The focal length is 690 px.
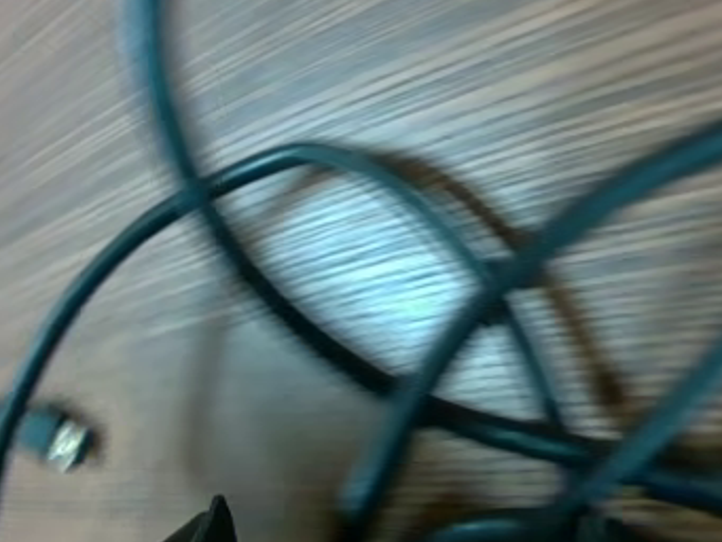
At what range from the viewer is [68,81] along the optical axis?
9.11 inches

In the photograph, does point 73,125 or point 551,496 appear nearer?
point 551,496

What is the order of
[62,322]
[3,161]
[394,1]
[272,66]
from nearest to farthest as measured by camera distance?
[394,1] → [272,66] → [62,322] → [3,161]

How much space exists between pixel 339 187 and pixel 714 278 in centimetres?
8.2

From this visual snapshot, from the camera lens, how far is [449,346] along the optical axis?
0.439 feet

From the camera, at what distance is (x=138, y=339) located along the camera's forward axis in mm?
202

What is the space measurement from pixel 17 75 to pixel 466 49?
0.603ft

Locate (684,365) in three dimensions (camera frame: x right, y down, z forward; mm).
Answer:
(54, 16, 109)

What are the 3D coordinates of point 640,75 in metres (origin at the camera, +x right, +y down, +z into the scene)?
(0.048, -0.034, 0.116)

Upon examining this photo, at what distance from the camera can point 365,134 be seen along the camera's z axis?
0.154 m

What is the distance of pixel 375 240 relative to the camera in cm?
15.0

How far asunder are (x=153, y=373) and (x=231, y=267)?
0.150ft

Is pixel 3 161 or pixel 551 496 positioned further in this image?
pixel 3 161

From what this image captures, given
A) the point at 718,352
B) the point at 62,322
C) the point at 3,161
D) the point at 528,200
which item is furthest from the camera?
the point at 3,161

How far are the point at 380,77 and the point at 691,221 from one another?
7.4cm

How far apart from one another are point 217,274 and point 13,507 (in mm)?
130

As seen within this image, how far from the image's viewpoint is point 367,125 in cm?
15.3

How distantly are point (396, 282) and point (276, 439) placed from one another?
5.1 centimetres

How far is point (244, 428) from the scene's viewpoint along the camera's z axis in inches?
6.80

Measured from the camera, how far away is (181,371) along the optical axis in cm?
18.9

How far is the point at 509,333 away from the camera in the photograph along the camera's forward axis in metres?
0.127

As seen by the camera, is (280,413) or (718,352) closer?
(718,352)

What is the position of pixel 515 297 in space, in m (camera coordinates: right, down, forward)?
(0.030, 0.005, 0.128)
